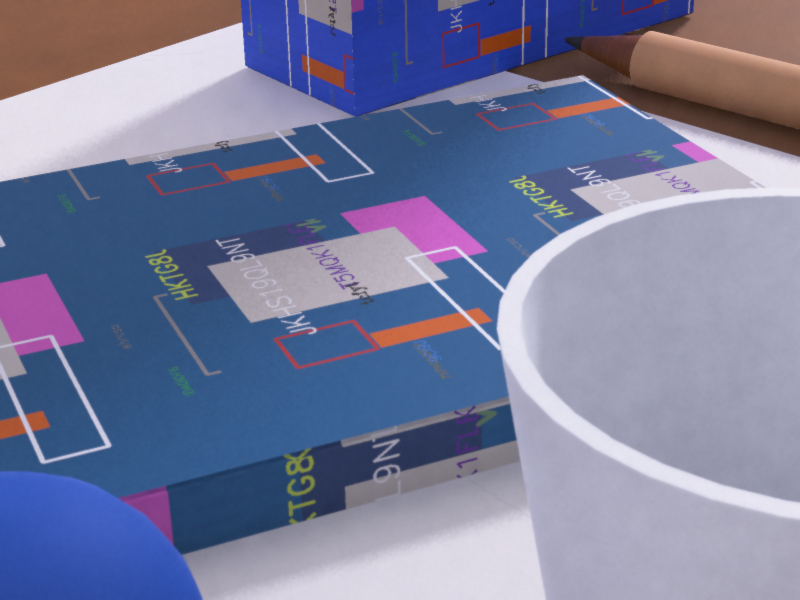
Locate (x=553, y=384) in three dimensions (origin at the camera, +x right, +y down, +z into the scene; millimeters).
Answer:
(22, 12, 226)

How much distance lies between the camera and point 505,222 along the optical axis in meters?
0.382

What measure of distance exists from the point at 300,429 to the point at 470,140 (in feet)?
0.484

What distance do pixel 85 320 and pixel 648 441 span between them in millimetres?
144

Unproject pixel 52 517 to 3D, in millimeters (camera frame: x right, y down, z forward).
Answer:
(-46, 29, 211)

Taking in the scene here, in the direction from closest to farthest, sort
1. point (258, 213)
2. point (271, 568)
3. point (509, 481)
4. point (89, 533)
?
point (89, 533)
point (271, 568)
point (509, 481)
point (258, 213)

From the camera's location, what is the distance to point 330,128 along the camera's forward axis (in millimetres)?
438

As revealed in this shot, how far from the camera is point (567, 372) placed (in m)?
0.230

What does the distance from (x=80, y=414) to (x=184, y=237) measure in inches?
3.12

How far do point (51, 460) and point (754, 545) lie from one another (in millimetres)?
160

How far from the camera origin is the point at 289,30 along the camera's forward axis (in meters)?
0.499

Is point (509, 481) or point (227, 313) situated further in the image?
point (227, 313)

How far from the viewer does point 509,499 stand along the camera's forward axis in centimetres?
30.8

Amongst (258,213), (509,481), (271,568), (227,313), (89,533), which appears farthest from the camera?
(258,213)

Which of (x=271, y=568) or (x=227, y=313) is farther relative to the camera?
(x=227, y=313)

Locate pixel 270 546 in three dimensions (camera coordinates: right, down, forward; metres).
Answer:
(-0.024, 0.046, 0.296)

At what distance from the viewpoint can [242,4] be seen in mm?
517

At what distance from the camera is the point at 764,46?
539 mm

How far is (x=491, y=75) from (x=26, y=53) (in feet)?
0.532

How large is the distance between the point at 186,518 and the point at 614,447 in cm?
13.0

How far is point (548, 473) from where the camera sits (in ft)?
0.639

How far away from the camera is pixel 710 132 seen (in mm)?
470
